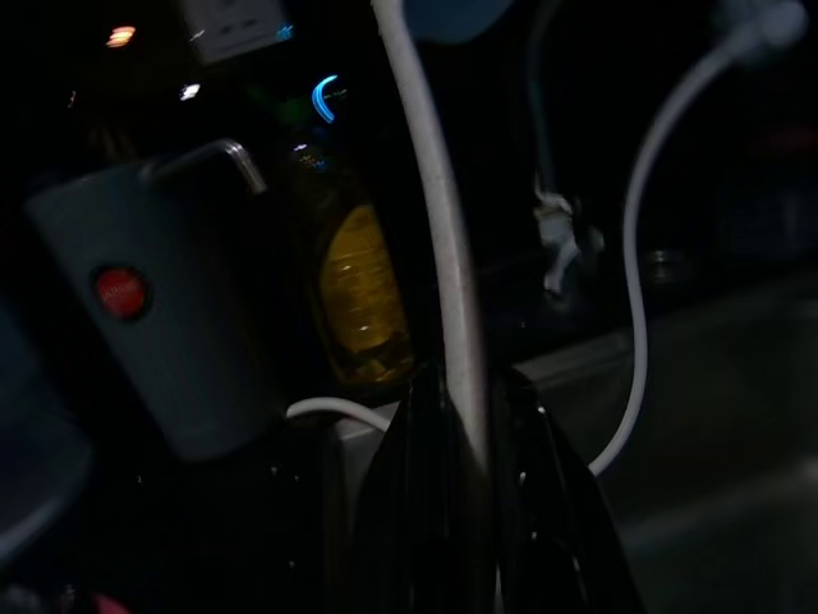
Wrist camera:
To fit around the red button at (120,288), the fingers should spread 3 centimetres.
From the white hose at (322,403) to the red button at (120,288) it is 18 centimetres.
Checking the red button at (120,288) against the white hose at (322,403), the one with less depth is the red button.
